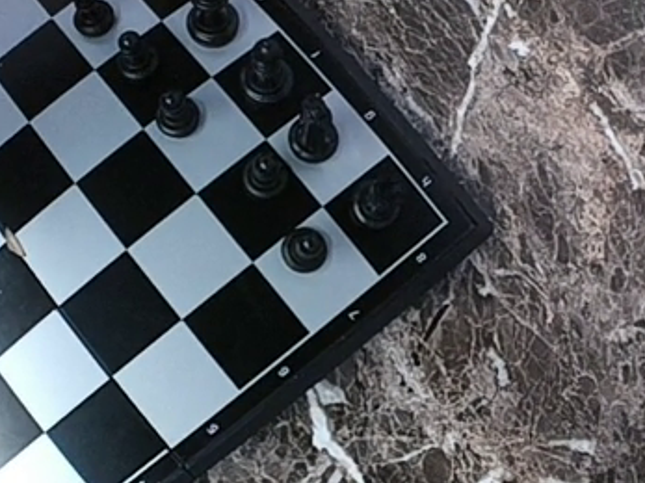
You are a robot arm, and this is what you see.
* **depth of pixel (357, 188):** 223 mm
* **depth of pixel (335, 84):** 233 mm
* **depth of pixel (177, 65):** 227 mm
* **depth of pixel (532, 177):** 255 mm
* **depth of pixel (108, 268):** 214 mm
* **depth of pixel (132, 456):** 206 mm
